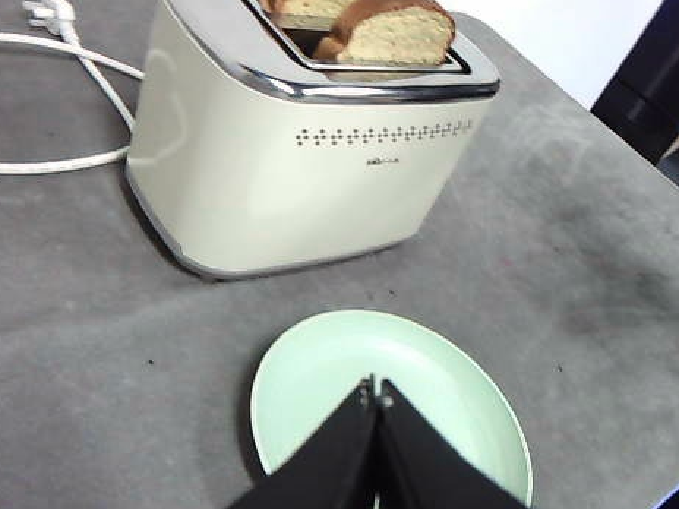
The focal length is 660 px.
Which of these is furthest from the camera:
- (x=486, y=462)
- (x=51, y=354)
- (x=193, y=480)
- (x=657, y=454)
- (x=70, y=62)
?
(x=70, y=62)

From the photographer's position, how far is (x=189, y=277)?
50.2 centimetres

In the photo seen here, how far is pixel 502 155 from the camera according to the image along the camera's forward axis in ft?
2.718

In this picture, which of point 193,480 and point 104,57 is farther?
point 104,57

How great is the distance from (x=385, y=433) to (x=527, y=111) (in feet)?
3.041

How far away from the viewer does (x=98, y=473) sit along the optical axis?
376mm

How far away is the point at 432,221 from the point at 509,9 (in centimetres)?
75.1

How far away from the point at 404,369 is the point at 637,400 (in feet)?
0.777

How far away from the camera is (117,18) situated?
0.735 meters

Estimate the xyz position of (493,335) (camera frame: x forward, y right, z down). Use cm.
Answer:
(57.3, 13.5, 7.1)

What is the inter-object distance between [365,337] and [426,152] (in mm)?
148

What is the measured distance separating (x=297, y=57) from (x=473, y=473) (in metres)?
0.363

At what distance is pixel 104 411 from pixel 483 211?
453mm

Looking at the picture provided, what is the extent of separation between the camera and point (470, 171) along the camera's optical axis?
0.770m

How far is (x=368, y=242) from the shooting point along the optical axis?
559 millimetres

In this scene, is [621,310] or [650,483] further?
[621,310]

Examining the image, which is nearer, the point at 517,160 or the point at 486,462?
the point at 486,462

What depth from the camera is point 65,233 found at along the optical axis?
1.610ft

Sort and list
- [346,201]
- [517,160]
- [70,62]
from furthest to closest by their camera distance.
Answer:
[517,160]
[70,62]
[346,201]

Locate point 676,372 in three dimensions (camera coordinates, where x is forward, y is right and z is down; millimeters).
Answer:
(630, 328, 115)

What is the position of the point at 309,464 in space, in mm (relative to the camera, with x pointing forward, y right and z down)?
(94, -4, 30)

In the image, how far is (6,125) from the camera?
55.3 centimetres

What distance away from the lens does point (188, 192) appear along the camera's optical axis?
1.487 ft
